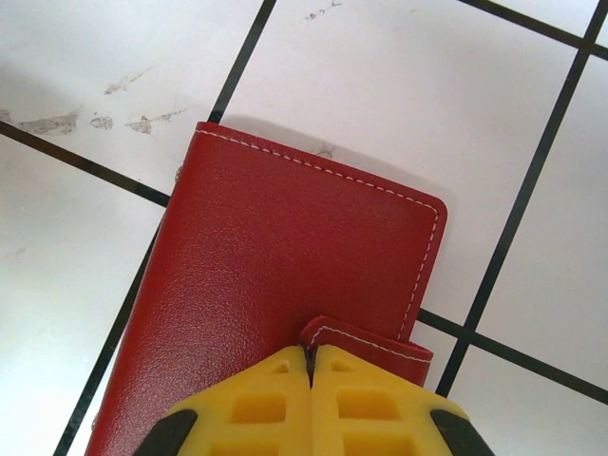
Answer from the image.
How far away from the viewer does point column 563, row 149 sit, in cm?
Roughly 11.7 centimeters from the viewpoint.
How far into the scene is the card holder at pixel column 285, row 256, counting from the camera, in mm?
102 millimeters from the camera.
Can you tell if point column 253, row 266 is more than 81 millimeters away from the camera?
Yep.
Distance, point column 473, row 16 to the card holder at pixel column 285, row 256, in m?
About 0.099 meters.
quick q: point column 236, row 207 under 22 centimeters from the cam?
Yep.
